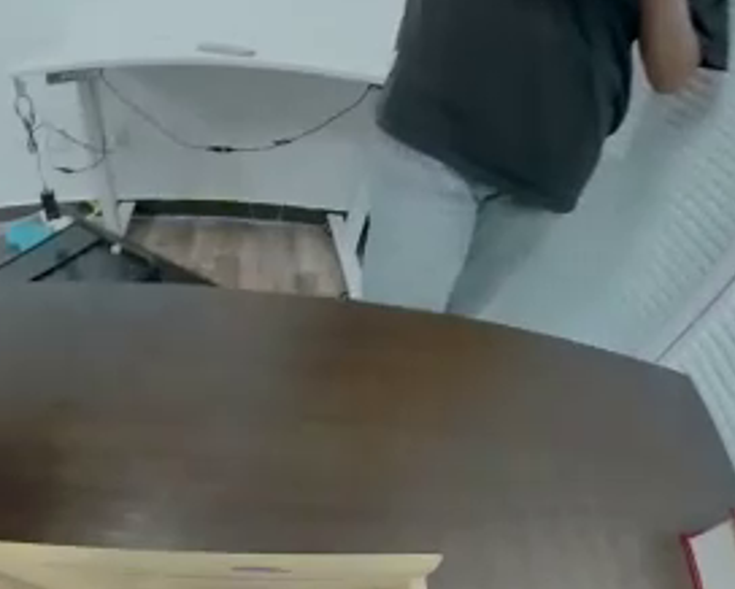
I want to know how far point <293, 106> is from the camera. Report lengths in millimeters. 1517 millimeters
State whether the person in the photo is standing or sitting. The person is standing.
What's the range from the camera to point <358, 276>, in millimeters? 1563 millimeters
Who is nearer to the camera, the light wooden holder at <185, 571> or point <182, 125>? the light wooden holder at <185, 571>
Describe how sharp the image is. The image is soft and somewhat blurry, with little fine detail.
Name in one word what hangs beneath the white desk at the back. Cable
